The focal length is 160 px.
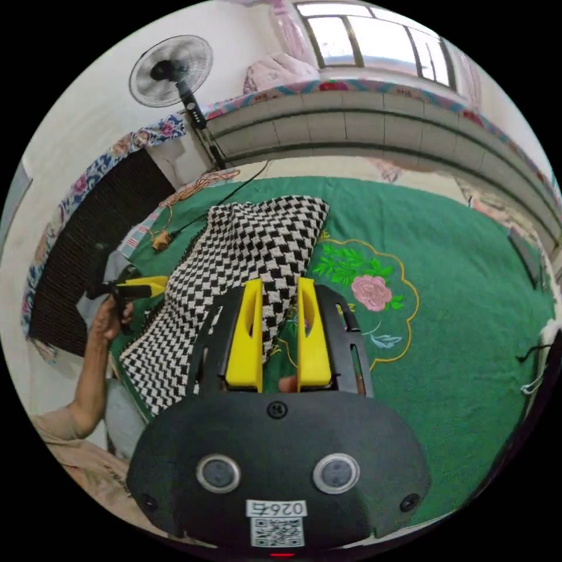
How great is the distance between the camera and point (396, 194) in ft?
1.068

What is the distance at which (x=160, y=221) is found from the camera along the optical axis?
67.3 cm

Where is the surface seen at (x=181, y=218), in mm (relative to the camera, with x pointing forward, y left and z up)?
(595, 429, 279)

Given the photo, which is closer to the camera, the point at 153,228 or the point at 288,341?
the point at 288,341

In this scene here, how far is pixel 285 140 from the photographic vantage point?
921 mm

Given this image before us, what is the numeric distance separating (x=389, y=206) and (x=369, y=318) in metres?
0.279

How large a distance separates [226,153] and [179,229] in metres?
1.090

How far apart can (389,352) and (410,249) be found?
0.202m

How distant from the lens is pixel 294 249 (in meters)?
0.256

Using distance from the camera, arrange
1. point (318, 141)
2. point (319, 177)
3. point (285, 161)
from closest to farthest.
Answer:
1. point (319, 177)
2. point (285, 161)
3. point (318, 141)

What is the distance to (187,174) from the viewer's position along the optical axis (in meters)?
1.063

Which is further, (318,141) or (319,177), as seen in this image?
(318,141)

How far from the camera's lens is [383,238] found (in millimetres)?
287

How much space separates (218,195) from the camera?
1.851 feet

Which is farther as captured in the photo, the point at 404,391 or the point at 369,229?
the point at 369,229

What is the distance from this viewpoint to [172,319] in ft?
0.997

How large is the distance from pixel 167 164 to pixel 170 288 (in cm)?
121.5

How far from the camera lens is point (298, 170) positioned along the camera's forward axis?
529 millimetres

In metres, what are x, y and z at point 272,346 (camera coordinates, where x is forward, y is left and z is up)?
(0.235, 0.014, -0.094)

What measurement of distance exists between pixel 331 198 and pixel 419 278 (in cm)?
27.7

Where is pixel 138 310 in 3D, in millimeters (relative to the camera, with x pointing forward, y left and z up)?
(398, 455, -84)

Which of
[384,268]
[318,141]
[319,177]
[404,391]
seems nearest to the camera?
[404,391]

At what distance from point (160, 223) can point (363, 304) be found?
3.020 feet
